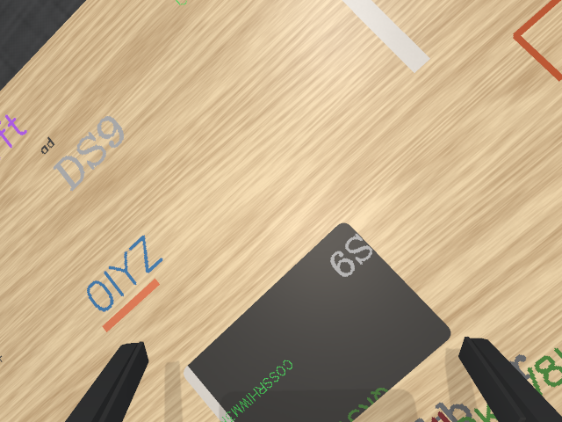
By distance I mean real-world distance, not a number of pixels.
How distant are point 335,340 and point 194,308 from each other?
0.179 feet

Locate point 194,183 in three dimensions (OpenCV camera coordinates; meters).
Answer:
(-0.034, -0.011, 0.120)

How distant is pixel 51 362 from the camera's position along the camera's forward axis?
12.7cm

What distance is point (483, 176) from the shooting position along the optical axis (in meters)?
0.106

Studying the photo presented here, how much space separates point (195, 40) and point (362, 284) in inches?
4.47

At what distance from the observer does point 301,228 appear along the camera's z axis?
114 mm

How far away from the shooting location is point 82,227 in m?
0.127

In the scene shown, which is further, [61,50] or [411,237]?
[61,50]

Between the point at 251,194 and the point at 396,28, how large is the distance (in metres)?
0.080

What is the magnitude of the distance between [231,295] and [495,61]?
126 millimetres

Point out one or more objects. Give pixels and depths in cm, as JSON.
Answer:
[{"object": "card", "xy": [319, 340], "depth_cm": 11.2}]

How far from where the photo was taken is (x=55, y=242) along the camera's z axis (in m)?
0.128

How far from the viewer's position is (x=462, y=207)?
0.107 meters

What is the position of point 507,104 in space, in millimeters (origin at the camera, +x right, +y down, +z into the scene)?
(77, -37, 105)

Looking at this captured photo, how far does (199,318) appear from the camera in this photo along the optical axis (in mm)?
119

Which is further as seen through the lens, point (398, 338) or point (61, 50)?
point (61, 50)

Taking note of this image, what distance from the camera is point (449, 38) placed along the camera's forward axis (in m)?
0.108
